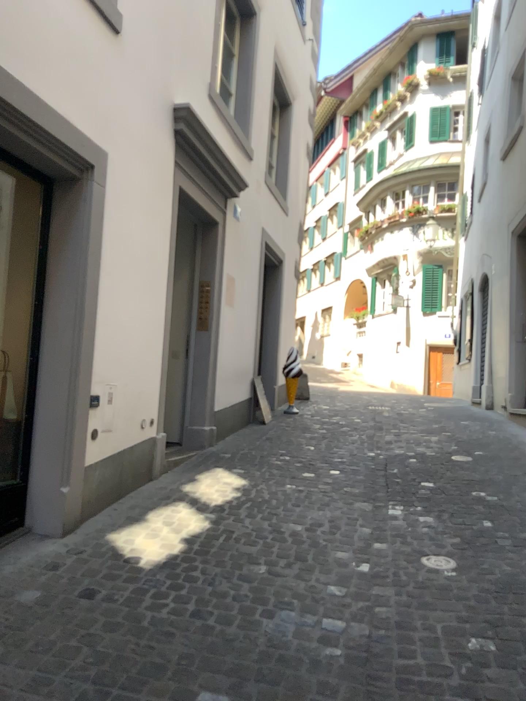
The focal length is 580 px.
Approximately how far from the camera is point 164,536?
3314 millimetres

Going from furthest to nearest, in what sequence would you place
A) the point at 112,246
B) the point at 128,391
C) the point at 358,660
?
the point at 128,391, the point at 112,246, the point at 358,660

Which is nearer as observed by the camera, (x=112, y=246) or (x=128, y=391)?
(x=112, y=246)

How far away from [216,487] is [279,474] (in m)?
0.68

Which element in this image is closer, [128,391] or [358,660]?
[358,660]

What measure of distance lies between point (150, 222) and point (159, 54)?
1.21 m

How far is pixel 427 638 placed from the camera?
242 cm

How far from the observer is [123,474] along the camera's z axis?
402cm

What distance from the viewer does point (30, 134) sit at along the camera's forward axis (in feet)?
9.57

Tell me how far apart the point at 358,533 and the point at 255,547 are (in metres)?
0.69

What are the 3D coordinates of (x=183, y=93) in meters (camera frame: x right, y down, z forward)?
(-0.65, -2.06, 4.70)

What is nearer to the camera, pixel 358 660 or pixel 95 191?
pixel 358 660

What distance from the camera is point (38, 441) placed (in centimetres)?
334

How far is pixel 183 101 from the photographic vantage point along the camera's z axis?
4695mm

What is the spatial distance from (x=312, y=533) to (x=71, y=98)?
2.84 metres

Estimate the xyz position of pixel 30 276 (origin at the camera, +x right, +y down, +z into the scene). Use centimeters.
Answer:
(-144, -44, 359)

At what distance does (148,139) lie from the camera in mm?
4184

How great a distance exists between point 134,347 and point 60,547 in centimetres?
152

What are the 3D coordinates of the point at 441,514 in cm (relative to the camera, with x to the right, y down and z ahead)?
(118, 111, 388)

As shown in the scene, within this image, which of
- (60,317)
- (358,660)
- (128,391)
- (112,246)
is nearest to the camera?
(358,660)

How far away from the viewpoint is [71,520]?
133 inches

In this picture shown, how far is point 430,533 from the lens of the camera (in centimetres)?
356

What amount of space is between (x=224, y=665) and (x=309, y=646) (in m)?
0.37
